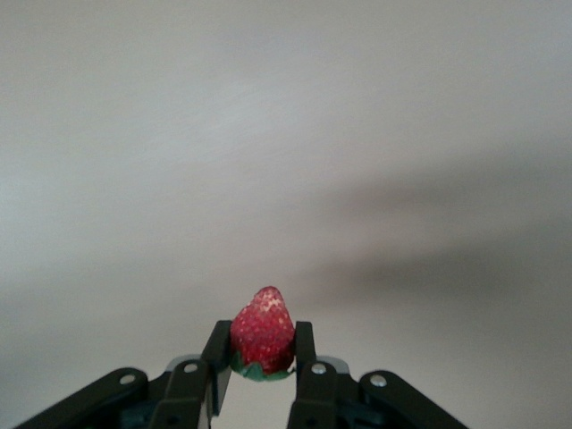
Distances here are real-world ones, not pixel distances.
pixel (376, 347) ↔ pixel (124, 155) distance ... 26 cm
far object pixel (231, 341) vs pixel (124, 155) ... Pixel (124, 155)
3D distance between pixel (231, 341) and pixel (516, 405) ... 26 cm
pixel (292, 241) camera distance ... 28 cm
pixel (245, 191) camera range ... 28 cm
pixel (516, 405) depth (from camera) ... 27 cm
